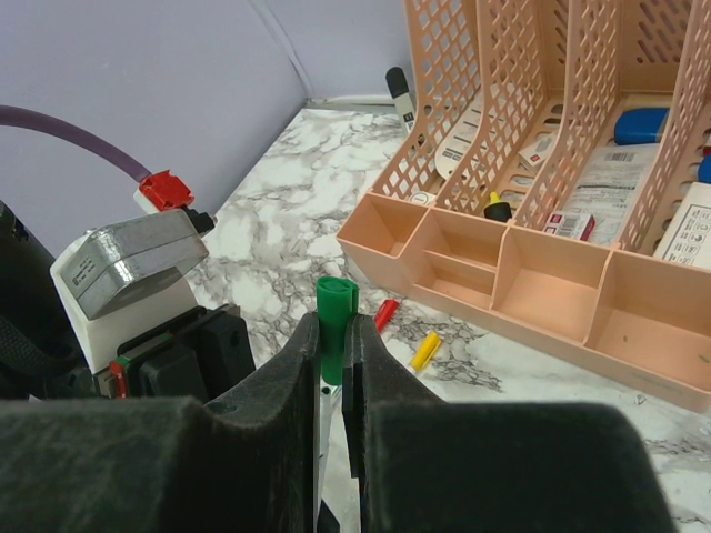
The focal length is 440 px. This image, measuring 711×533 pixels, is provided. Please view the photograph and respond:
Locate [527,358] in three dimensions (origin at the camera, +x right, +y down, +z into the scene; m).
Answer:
(0.150, 0.079, 0.386)

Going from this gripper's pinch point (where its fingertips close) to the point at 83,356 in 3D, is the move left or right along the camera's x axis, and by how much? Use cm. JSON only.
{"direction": "left", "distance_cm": 13.6}

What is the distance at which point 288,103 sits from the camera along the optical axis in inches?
32.37

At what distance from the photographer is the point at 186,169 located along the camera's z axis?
714 millimetres

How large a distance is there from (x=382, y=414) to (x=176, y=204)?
0.185 metres

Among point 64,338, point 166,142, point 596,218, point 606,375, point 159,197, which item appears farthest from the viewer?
point 166,142

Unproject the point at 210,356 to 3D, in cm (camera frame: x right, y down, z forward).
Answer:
(-7.2, 4.3, 21.2)

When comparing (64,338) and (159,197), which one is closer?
(159,197)

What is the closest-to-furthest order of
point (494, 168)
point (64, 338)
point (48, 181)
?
point (64, 338) < point (494, 168) < point (48, 181)

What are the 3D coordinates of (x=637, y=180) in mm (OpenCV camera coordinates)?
(266, -84, 411)

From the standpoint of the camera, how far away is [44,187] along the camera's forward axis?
0.580 meters

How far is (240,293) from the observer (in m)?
0.599

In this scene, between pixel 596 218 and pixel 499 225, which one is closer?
pixel 499 225

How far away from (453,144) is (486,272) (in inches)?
8.28

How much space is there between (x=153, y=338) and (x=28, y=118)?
3.92 inches

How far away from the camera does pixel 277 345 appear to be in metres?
0.520

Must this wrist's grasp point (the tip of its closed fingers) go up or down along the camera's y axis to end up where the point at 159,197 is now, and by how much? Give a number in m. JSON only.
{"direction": "up", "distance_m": 0.050}

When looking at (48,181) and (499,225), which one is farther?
(48,181)

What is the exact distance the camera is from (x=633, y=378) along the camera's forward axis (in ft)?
1.059

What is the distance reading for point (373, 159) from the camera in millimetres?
637

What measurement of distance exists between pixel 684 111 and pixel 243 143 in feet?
2.097

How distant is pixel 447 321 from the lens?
0.440 m

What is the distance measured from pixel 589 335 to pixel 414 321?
17.1 centimetres

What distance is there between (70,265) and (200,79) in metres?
0.620

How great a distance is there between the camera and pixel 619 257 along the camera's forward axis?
1.028 ft

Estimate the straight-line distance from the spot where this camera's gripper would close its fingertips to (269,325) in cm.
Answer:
41.0

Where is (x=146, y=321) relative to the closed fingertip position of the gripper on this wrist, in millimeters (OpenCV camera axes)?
(-90, 6, 50)
